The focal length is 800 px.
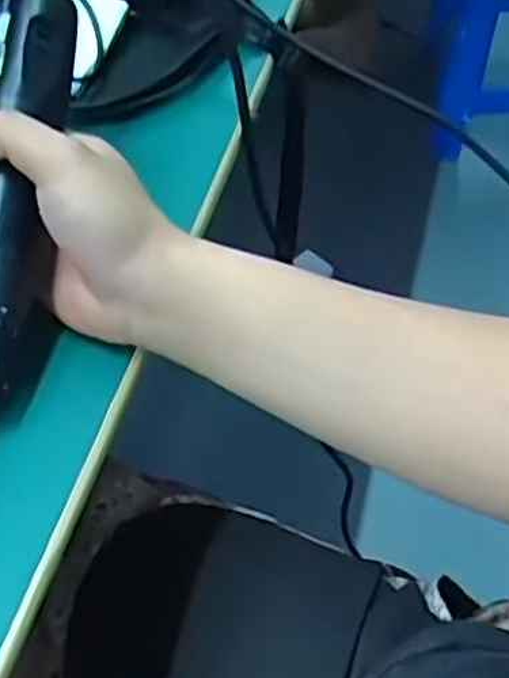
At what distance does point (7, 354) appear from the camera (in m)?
0.36

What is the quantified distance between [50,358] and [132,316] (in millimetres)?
54

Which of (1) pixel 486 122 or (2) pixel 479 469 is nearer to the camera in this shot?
(2) pixel 479 469

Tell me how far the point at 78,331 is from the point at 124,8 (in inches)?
9.68

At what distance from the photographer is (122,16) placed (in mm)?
528

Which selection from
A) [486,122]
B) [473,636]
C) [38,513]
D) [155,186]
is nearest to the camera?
[38,513]

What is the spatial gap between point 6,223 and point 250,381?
134 mm

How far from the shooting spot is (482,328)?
0.38 m

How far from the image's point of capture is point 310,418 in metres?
0.39

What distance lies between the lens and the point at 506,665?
424 millimetres

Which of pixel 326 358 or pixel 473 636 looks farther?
pixel 473 636

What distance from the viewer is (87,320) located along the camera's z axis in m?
0.39

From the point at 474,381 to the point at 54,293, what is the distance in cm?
20.5

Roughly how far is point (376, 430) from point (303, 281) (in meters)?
0.08

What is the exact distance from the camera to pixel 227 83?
0.48m

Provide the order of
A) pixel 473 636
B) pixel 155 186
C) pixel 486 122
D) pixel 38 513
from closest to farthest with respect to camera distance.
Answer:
pixel 38 513, pixel 473 636, pixel 155 186, pixel 486 122

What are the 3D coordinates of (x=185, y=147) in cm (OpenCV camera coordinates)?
(-4.3, -12.1, 50.6)

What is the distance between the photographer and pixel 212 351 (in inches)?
14.93

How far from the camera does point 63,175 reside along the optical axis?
350 millimetres

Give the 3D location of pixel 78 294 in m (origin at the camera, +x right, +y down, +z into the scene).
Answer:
(-0.083, -0.021, 0.383)

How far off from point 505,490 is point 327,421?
0.09m

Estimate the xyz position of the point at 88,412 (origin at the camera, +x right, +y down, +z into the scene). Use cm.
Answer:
(-7.9, 3.5, 38.6)
